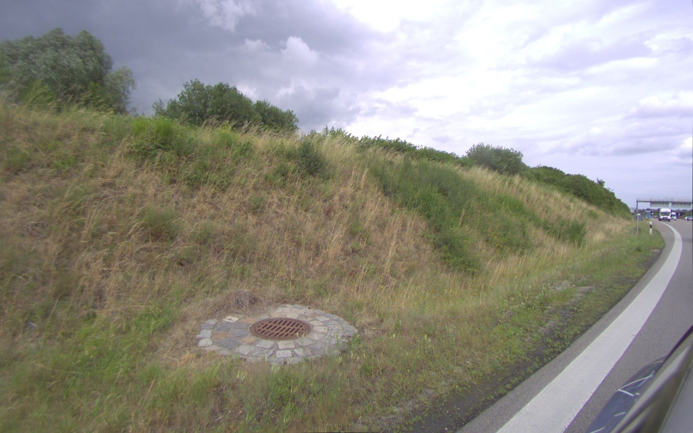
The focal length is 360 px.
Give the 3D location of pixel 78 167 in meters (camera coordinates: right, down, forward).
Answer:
(-5.01, -0.81, 6.81)

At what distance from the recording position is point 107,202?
643 centimetres

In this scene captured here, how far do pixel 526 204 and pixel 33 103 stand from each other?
2372 centimetres

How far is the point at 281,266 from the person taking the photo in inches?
262

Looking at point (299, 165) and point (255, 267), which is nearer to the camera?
point (255, 267)

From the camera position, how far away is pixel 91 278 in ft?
15.8

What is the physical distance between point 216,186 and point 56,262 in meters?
3.50

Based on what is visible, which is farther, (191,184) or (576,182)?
(576,182)

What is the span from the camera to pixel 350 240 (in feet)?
29.1

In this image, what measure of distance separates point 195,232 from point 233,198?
1.78 m

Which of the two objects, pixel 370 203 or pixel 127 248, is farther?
pixel 370 203

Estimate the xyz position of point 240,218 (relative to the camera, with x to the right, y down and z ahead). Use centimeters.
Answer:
(-212, 12, 754)

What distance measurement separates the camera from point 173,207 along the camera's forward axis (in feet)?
22.1

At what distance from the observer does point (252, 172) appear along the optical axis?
9386 millimetres

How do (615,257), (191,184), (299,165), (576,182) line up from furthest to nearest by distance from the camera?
(576,182) > (615,257) > (299,165) > (191,184)

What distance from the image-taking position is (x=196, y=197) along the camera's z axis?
24.4 feet

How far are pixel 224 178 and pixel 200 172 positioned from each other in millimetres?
593

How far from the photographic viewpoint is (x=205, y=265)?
232 inches

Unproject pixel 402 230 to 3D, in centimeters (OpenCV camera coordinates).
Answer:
(179, 52, 1058)

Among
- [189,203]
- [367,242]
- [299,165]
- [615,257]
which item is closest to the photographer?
[189,203]

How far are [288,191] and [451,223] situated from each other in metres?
5.18

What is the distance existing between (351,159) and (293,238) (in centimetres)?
579

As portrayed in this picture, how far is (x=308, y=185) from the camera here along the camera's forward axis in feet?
33.3
